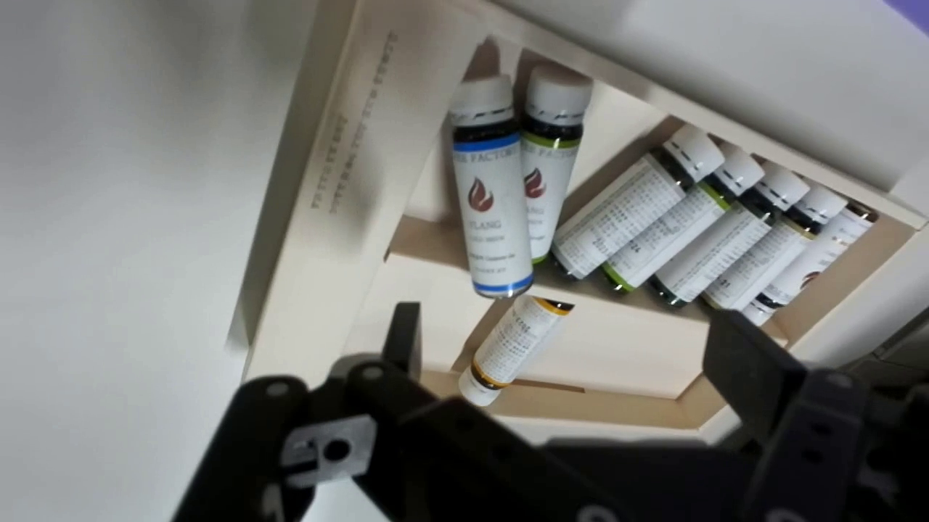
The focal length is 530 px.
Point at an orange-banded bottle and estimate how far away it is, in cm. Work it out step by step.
Pixel: (515, 341)
Endpoints: (492, 329), (528, 359)
Size in the image = √((528 - 492)² + (359 - 329)²) = 47 px
Physical size ≈ 2.3 cm
Distance from the camera = focal length × physical size / size in the image = 530 × 2.3 / 47 = 25.9 cm
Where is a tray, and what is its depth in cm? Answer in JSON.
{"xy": [312, 239], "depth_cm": 18.7}
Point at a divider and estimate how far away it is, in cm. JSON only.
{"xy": [428, 239], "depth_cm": 21.9}
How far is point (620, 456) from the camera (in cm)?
9.4
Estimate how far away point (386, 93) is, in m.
0.159
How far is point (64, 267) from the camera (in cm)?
20.3
